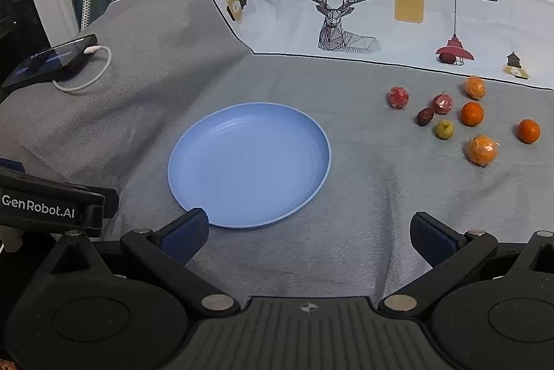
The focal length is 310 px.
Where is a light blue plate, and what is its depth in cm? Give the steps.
Location: (249, 164)
Edge pixels: (169, 183), (330, 147)
Size in pixels = √((330 − 169)² + (183 − 147)²) = 165 px
Actual size ≈ 19.9 cm
Distance = focal length × actual size ÷ size in pixels = 310 × 19.9 ÷ 165 = 37.4 cm
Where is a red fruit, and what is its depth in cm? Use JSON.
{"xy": [399, 96], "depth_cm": 45.6}
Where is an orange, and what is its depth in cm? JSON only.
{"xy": [472, 111], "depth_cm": 41.8}
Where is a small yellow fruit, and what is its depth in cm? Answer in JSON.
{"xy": [445, 128], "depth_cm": 40.3}
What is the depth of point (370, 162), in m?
0.384
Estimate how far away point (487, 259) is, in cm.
7.3
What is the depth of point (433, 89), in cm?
49.2
